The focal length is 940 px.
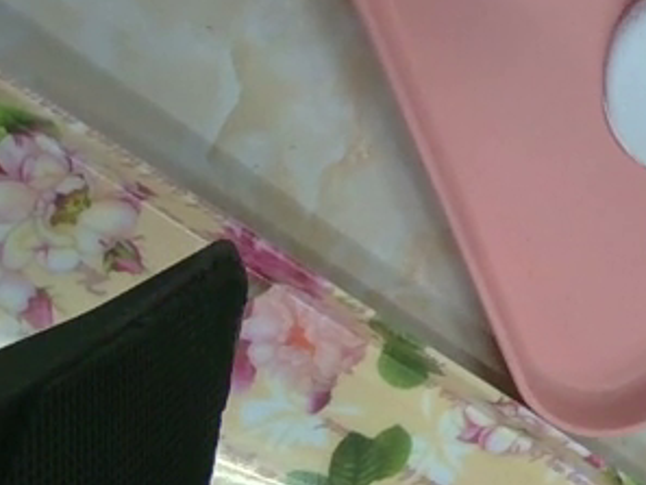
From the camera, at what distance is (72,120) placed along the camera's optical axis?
0.20 m

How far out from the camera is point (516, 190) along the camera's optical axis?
241 millimetres

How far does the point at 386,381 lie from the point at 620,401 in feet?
0.23

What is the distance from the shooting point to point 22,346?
0.11 m

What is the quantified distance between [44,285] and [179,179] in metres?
0.04

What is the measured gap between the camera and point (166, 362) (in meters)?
0.12

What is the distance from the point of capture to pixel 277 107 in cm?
22.6

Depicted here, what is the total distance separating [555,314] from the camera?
0.844 feet

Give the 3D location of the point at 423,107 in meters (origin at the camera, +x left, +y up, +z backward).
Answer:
(-0.025, 0.033, -0.229)

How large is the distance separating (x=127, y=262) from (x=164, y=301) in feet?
0.36

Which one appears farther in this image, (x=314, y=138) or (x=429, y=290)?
(x=429, y=290)

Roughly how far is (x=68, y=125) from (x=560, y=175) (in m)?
0.12

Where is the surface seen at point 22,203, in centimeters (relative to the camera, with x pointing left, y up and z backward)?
(6.3, 0.9, -22.3)

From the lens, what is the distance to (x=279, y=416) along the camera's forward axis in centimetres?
25.3

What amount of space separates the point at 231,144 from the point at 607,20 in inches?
3.85

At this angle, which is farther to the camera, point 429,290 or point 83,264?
point 429,290

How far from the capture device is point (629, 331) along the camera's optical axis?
26.4 centimetres

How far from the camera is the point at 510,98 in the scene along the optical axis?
23.1 centimetres

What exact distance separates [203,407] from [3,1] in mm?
114

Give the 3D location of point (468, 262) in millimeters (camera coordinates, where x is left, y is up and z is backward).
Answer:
(-37, -5, -235)
